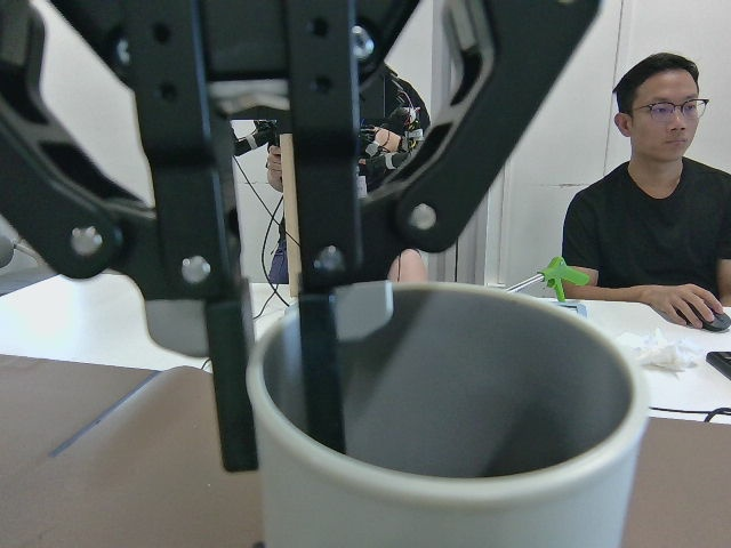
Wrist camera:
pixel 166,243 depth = 3.9 inches
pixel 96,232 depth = 3.8 inches
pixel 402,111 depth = 46.6 inches
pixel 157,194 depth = 3.8 inches
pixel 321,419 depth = 4.6 inches
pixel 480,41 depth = 3.8 inches
